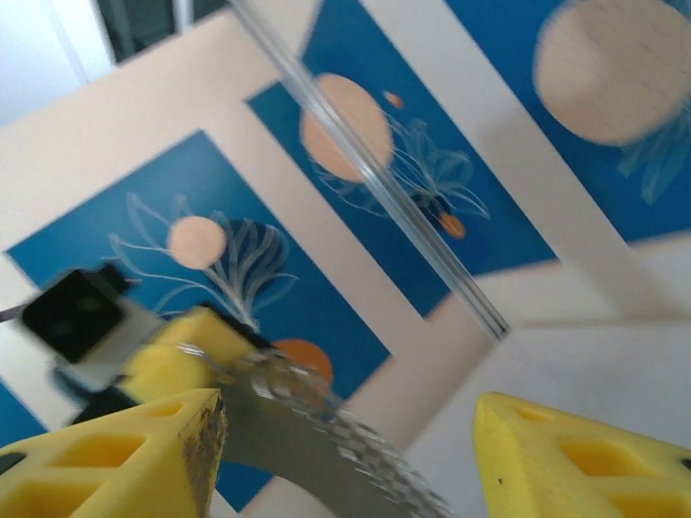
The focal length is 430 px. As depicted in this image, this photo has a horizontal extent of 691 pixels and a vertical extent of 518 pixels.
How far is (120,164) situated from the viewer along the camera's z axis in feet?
2.623

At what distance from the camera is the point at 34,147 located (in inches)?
29.90

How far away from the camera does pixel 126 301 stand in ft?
0.809

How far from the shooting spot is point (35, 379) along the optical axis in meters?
0.698

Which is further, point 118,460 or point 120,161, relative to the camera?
point 120,161

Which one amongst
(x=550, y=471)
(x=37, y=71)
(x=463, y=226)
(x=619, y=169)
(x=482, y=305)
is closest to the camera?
(x=550, y=471)

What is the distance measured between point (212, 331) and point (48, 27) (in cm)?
268.9

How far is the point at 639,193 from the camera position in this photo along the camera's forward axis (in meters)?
0.540

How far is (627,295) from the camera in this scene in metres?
0.656

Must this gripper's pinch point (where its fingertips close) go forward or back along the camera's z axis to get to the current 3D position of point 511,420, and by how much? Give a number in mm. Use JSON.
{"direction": "back", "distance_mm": 18}

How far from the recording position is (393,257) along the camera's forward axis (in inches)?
36.97

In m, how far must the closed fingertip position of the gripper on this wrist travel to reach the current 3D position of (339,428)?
0.107

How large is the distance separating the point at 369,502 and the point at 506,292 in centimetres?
78.0

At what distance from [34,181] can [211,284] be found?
358mm

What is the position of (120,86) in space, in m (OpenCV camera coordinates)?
(-0.437, -0.338, 0.825)

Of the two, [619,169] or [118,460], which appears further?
[619,169]

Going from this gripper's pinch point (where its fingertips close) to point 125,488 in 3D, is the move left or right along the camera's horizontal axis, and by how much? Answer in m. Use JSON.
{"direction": "left", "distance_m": 0.031}

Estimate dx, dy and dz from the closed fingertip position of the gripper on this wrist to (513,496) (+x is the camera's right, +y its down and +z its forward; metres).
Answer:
(0.028, 0.008, -0.021)

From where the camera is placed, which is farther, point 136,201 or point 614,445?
point 136,201

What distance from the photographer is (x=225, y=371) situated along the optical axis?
7.20 inches

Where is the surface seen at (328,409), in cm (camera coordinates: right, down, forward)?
(-0.7, 6.9, 19.3)

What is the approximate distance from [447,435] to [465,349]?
245 mm

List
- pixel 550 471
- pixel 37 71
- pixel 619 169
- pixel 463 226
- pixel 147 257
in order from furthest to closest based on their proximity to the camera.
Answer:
pixel 37 71, pixel 463 226, pixel 147 257, pixel 619 169, pixel 550 471

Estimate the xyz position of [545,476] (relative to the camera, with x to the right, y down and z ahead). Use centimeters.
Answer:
(3.0, 3.2, 6.2)

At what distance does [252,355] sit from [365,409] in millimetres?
712

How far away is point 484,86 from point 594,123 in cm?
16.1

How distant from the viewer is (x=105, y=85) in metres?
0.817
